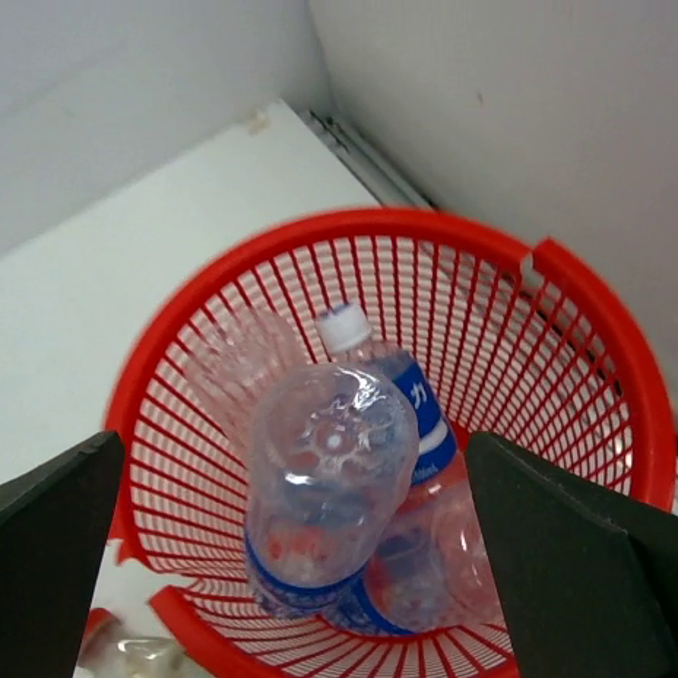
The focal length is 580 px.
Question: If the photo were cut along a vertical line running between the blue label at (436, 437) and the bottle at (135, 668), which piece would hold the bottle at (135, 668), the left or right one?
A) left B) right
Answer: A) left

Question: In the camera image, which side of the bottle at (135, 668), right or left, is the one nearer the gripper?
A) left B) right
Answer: B) right

